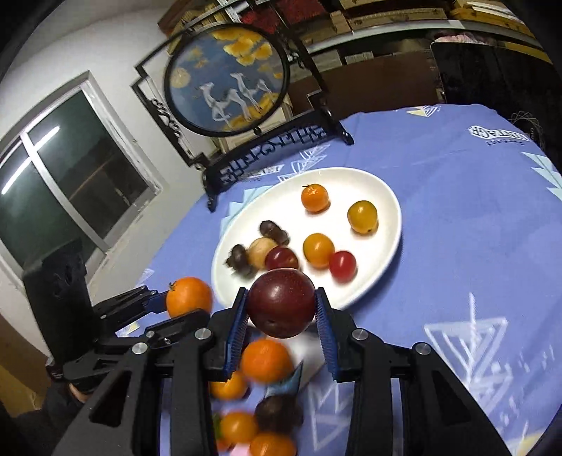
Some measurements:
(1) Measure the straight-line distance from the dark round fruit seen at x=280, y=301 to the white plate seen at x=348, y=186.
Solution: 25.2 centimetres
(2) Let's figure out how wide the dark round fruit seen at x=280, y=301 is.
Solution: 3.6 centimetres
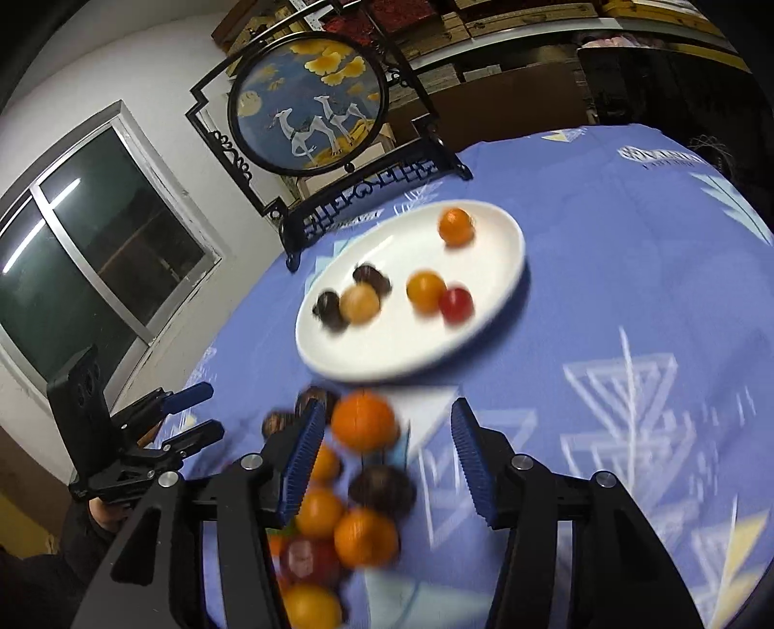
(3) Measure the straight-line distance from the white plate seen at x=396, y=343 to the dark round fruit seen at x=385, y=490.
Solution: 14.0 centimetres
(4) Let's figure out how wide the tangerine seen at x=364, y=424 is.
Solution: 4.5 centimetres
